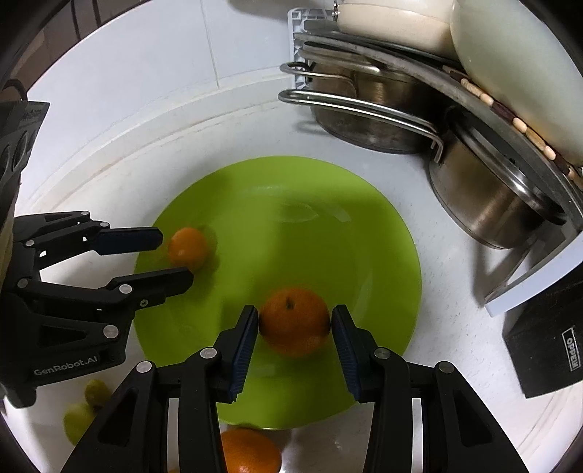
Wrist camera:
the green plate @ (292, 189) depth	198 mm
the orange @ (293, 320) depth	99 mm
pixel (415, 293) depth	133 mm
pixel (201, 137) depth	278 mm
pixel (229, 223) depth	187 mm
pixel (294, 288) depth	111 mm
